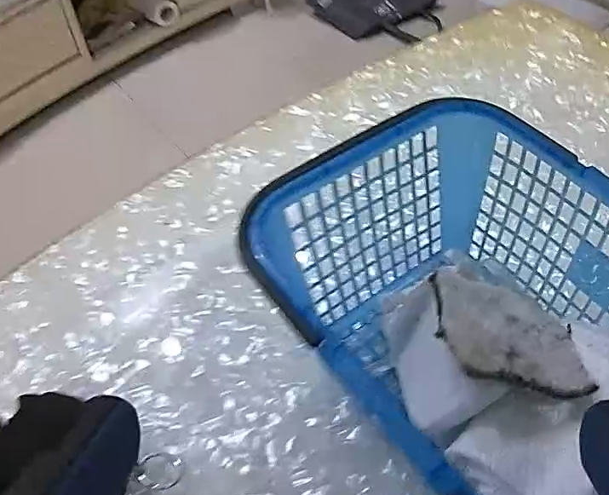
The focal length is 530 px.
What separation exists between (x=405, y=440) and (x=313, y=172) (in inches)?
5.99

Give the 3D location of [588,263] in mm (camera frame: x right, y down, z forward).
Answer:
(171, 10, 281)

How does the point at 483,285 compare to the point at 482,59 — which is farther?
the point at 482,59

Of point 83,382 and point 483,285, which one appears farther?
point 83,382

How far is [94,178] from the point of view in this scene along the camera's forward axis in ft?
4.018

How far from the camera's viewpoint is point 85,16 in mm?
1487

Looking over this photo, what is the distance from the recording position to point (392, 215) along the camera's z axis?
33.5cm

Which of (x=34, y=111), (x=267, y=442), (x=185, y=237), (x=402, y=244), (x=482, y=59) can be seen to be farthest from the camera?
(x=34, y=111)

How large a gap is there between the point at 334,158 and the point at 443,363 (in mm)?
130

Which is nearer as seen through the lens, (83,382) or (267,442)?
(267,442)

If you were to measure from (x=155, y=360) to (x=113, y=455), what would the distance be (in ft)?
0.952

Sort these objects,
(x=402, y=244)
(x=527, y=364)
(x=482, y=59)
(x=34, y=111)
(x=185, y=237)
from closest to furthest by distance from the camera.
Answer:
(x=527, y=364), (x=402, y=244), (x=185, y=237), (x=482, y=59), (x=34, y=111)

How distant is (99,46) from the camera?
147.8 cm

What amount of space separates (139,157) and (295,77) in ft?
1.546

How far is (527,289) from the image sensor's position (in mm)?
338

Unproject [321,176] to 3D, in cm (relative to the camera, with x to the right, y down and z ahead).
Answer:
(0.9, -3.9, 28.5)

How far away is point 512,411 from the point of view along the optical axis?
253mm

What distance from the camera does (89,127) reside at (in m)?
1.363

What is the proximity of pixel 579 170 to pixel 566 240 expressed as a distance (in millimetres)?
51

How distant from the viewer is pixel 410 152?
31.1 cm

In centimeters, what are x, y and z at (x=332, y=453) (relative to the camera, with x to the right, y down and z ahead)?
(1.6, 13.1, 31.3)

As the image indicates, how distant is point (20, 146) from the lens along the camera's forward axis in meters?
1.371

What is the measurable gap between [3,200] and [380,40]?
3.805 ft
